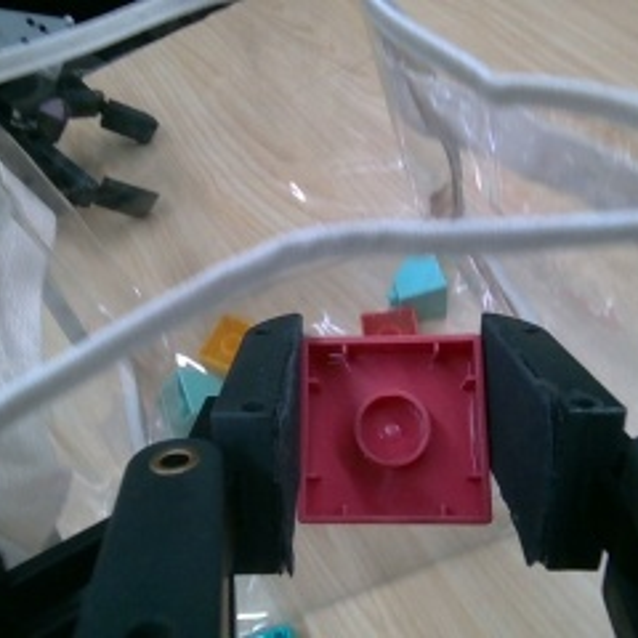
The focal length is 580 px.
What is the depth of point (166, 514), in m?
0.062
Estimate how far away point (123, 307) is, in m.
0.387
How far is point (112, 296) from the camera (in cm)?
39.3
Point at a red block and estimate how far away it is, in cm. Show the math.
Position in the image: (394, 429)
Opposite edges: (394, 338), (394, 522)
Span in the image = 522 - 338 = 184 px
Actual span ~ 3.1 cm
Distance = focal length * actual span / span in the image = 580 * 3.1 / 184 = 9.8 cm
